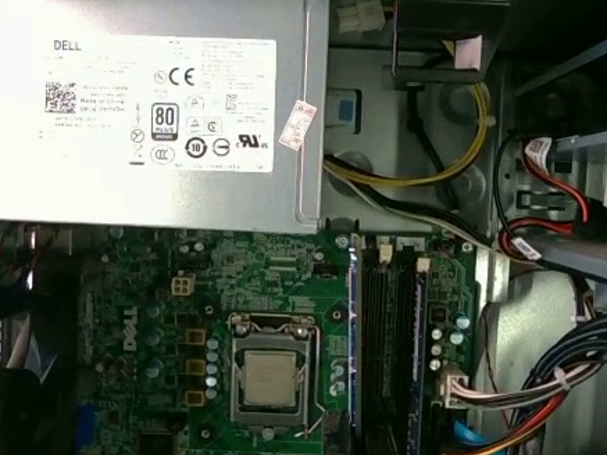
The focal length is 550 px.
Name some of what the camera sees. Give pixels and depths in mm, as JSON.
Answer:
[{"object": "green motherboard", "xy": [143, 339], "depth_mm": 328}, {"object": "processor socket", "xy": [271, 376], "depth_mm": 322}]

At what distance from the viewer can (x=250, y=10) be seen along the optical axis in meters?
0.175

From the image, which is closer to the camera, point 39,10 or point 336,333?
point 39,10

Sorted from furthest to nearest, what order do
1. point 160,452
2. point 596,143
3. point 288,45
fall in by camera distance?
point 160,452
point 596,143
point 288,45

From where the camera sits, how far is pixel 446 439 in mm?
306

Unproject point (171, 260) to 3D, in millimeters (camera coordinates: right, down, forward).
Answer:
(-77, 19, 325)

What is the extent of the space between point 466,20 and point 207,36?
83 millimetres

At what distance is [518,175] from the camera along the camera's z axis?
12.59 inches

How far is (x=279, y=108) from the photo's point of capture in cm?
17.6

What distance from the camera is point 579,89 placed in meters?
0.242

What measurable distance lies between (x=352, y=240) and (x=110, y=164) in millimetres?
170

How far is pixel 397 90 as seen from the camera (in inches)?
12.80

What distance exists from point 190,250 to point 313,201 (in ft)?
0.535

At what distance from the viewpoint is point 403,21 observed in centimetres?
17.5

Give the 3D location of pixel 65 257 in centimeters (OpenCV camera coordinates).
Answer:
(-12.7, 1.6, 29.8)

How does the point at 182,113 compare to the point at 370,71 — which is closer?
the point at 182,113

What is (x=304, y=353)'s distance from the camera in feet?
1.056

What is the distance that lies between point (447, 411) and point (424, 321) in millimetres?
54
